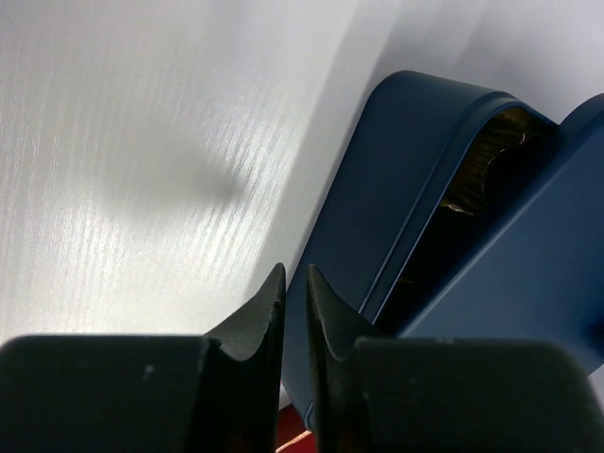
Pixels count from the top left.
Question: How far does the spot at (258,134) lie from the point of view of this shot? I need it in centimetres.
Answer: about 15.6cm

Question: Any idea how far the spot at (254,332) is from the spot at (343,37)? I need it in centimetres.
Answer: about 12.8cm

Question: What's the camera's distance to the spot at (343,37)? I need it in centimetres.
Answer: about 15.3cm

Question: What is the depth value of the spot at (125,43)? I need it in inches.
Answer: about 4.7in

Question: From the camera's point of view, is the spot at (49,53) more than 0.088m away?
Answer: yes

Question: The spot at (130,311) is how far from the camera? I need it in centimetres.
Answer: about 16.8cm

